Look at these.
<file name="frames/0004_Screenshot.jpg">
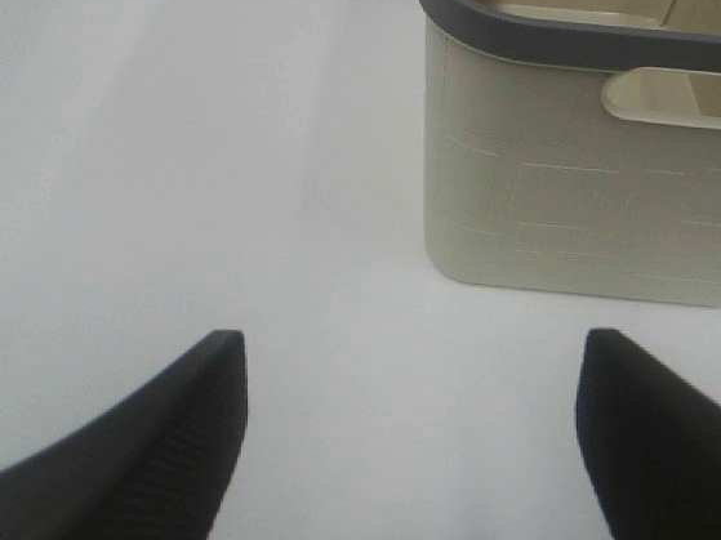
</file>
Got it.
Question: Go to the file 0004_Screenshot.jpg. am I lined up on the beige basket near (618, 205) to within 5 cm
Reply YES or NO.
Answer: NO

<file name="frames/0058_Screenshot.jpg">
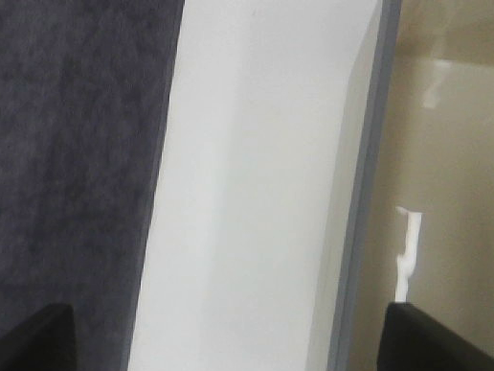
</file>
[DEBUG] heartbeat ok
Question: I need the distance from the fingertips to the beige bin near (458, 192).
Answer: 35.6 cm

